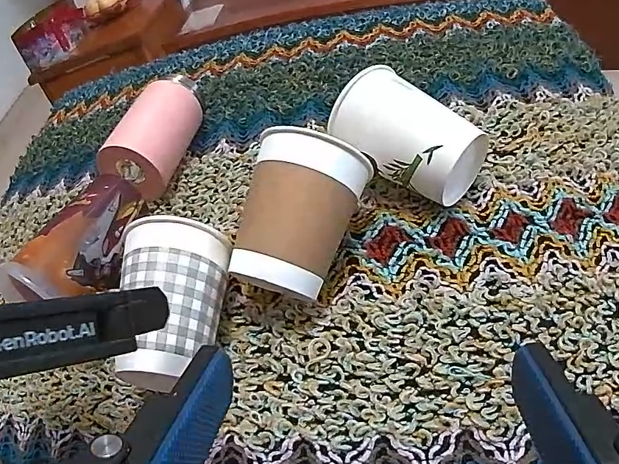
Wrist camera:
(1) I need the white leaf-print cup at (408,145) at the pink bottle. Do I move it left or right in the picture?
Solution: left
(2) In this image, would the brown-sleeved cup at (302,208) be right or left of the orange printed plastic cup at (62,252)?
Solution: right
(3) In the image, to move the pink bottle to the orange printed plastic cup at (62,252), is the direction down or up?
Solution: down
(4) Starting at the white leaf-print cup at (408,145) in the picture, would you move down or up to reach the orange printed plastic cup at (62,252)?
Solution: down
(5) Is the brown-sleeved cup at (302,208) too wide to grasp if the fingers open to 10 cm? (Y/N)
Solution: N
